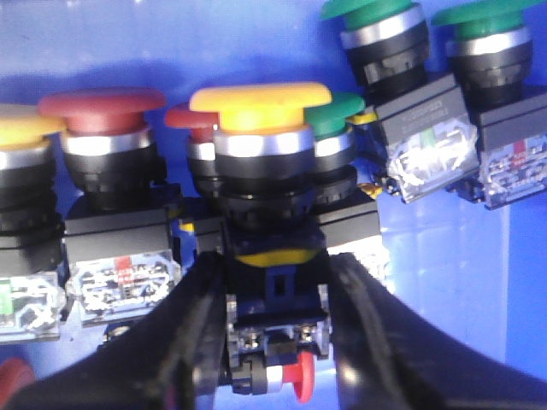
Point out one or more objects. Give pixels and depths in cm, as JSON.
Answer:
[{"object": "yellow button", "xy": [261, 107], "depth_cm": 10.5}, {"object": "red button", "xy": [102, 102], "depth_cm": 11.8}]

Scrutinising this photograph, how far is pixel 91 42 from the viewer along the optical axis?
0.143 meters

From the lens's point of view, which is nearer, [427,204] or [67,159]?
[67,159]

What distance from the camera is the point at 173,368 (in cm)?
6.2

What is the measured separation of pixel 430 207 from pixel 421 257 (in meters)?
0.023

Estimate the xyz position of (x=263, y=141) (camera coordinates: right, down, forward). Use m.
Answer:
(-0.003, -0.012, 0.107)

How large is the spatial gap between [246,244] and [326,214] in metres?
0.037

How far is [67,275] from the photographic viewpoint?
0.131 meters

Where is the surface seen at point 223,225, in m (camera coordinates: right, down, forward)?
(-0.014, 0.011, 0.120)

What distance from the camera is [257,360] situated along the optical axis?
0.118 m

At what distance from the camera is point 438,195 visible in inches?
7.36

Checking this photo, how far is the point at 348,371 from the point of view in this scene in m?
0.089

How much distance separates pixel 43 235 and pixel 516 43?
15.7 cm

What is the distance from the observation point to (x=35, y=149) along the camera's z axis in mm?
117

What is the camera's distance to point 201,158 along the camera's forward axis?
0.414ft

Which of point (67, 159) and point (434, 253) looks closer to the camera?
point (67, 159)

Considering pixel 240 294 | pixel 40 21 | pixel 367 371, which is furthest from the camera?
pixel 40 21

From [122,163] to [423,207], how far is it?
127 mm
